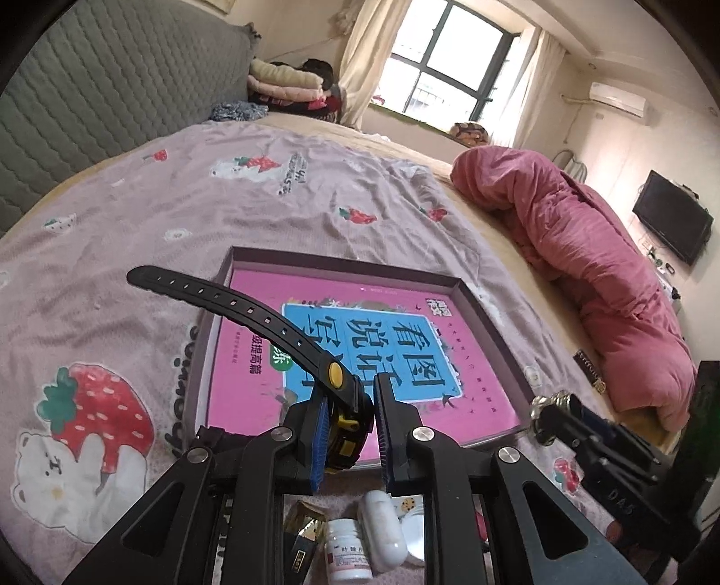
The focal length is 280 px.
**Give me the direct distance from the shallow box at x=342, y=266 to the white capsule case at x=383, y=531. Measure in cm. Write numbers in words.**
Twenty-seven centimetres

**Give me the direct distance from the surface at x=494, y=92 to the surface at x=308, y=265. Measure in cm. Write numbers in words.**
Three hundred seventy-nine centimetres

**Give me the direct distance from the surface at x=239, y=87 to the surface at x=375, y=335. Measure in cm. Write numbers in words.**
One hundred sixty-six centimetres

